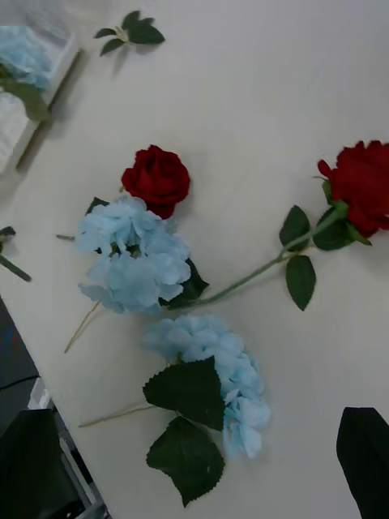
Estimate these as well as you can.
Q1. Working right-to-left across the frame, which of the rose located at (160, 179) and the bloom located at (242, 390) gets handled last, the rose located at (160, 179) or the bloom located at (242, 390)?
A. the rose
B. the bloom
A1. A

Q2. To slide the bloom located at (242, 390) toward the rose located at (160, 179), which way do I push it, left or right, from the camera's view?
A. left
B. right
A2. A

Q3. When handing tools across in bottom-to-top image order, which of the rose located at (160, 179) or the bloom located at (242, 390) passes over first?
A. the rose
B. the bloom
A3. B

